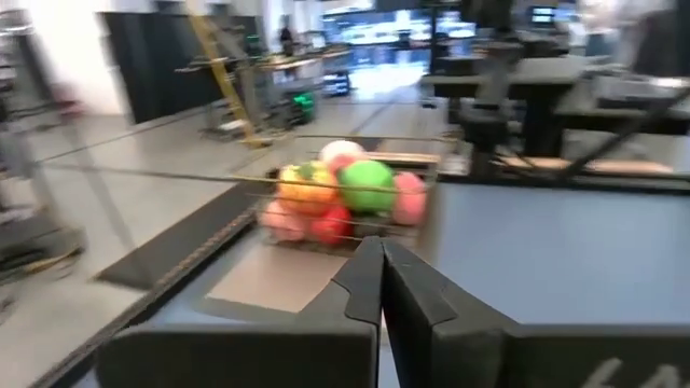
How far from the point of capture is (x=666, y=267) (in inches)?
16.89

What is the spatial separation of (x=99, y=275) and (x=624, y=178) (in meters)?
2.49

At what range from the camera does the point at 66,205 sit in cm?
307.0

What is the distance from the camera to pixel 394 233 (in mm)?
545

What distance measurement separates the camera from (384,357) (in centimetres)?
34.1

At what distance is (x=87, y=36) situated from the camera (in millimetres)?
5071

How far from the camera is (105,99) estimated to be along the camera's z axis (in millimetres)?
5440

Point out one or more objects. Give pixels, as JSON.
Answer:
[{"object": "basket", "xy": [426, 203]}]

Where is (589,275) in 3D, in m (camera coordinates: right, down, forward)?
(0.298, 0.096, 0.427)

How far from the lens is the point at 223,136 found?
4.88 meters

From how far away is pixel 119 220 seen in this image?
272.3cm

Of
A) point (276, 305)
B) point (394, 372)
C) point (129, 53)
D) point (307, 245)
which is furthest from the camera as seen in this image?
point (129, 53)

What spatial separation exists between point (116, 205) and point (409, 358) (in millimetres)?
3545

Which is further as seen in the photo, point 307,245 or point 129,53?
point 129,53

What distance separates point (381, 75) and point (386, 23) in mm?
771

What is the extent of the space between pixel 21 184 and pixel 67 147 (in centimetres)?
216.9

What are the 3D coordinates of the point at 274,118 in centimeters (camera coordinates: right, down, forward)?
(-107.8, -116.8, 512.6)

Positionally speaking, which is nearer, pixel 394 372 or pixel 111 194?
pixel 394 372
